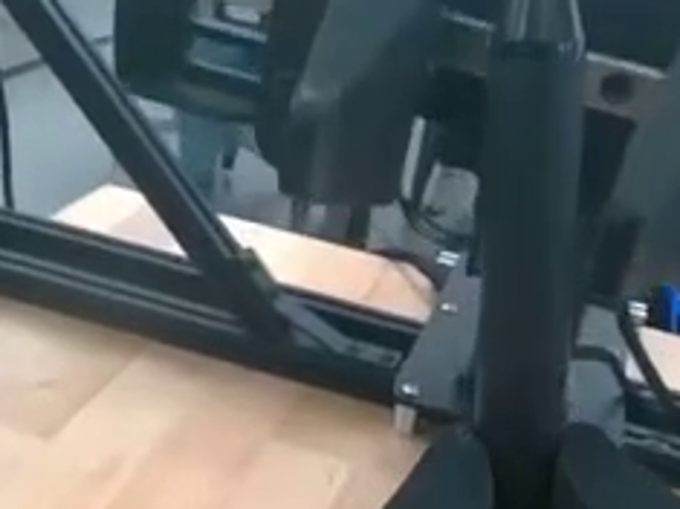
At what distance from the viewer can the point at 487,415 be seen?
0.310 ft

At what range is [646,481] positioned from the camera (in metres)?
0.085

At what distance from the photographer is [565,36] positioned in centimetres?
8.9

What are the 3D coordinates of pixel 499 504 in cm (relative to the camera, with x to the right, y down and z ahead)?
(1.6, 2.6, 9.4)

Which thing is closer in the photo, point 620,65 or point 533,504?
point 533,504

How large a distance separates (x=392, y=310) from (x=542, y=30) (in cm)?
52.5

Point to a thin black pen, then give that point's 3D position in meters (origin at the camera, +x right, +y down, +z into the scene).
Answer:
(522, 183), at (0.018, -0.007, 0.090)

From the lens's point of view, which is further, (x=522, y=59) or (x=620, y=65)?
(x=620, y=65)

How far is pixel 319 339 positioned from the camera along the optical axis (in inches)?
20.74

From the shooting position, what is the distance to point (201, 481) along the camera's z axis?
0.446 meters

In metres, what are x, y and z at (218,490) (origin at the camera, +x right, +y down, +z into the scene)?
(-0.056, 0.111, 0.443)

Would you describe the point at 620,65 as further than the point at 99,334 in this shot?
No

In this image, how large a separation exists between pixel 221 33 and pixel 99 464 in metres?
0.298

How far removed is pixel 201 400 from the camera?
19.97 inches

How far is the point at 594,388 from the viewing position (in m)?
0.501

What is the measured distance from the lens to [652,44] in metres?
0.174

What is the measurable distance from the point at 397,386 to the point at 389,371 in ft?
0.060
